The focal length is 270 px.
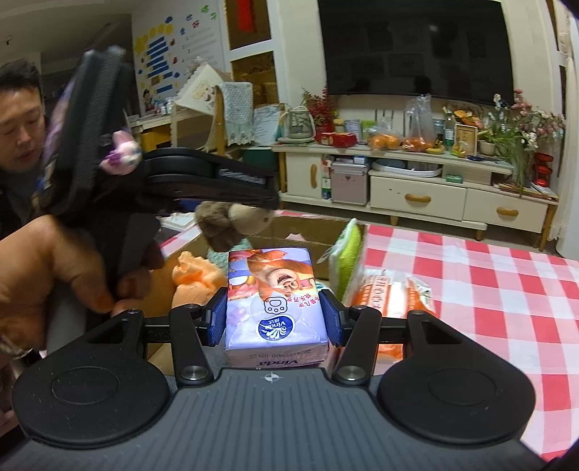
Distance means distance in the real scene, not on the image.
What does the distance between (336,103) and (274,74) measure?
0.498 meters

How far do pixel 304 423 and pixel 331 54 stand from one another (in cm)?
166.7

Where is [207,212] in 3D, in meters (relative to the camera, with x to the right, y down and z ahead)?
(-0.057, -0.016, 0.224)

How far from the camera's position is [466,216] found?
3.573 ft

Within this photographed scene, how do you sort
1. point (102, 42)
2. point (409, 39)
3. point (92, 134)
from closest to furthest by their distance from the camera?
point (92, 134), point (409, 39), point (102, 42)

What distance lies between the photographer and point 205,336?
9.4cm

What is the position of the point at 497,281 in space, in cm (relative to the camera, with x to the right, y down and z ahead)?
(36.0, 8.0, 32.6)

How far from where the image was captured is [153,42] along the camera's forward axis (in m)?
1.998

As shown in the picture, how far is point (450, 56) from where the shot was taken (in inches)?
37.90

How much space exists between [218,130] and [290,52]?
688 millimetres

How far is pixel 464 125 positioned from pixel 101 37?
12.170ft

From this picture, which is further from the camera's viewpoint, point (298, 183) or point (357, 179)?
point (298, 183)

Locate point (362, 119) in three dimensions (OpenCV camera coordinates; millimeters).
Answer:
(502, -647, 1428)

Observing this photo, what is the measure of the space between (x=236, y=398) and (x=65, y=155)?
0.386 ft

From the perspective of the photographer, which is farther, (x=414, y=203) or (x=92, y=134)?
(x=414, y=203)

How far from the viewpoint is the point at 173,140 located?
4.818 ft

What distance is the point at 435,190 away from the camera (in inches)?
44.43

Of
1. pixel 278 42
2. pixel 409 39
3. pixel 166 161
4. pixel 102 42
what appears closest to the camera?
pixel 166 161

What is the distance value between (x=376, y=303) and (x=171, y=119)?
1487 mm

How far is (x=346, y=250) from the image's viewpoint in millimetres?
250

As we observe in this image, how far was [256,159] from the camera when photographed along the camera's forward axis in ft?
5.481

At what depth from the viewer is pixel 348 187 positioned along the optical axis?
53.41 inches

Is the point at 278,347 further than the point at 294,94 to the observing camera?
No
